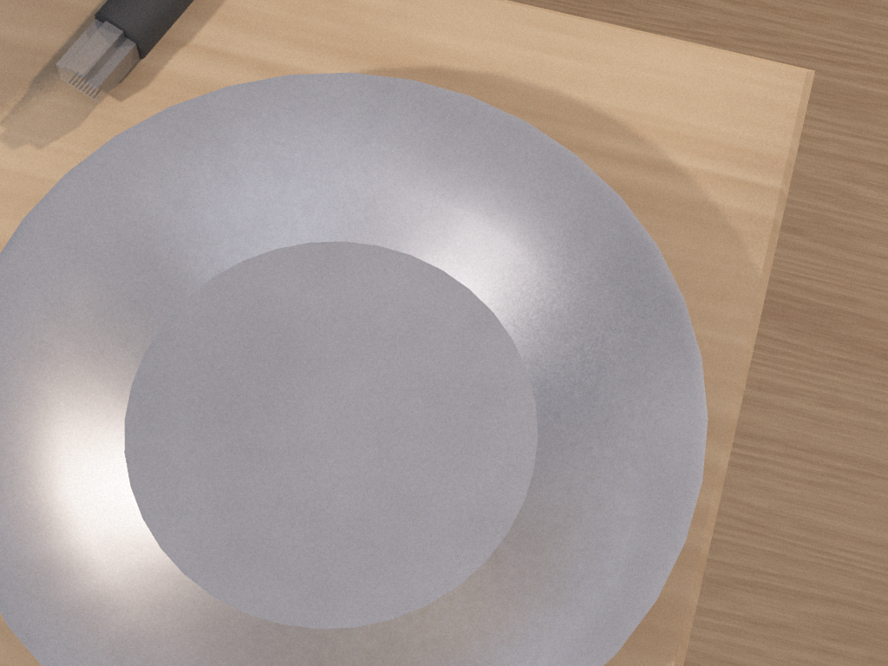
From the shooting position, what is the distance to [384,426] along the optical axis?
456 millimetres

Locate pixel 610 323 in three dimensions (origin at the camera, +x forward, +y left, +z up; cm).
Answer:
(45.6, -3.6, 0.2)

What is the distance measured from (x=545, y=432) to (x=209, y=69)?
0.390 feet

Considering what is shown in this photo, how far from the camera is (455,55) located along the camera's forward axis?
0.50m

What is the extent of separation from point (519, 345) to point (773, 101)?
8.7 cm

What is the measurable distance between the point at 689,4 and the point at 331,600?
1.02 meters

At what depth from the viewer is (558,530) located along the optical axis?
1.450 ft

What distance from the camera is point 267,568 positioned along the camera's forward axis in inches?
17.45

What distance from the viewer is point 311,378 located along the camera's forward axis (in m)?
0.46

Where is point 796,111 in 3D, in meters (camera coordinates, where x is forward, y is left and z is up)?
(0.492, -0.081, 0.051)

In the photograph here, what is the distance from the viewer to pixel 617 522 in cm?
43.8

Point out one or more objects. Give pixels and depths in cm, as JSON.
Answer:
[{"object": "plate", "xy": [340, 392], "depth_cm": 45.9}]

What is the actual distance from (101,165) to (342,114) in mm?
54

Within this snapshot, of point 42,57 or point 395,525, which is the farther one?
point 42,57

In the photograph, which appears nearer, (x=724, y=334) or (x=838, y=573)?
(x=724, y=334)

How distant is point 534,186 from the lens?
1.529 feet

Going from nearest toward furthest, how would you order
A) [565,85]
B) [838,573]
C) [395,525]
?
[395,525] → [565,85] → [838,573]

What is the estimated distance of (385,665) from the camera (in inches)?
16.92
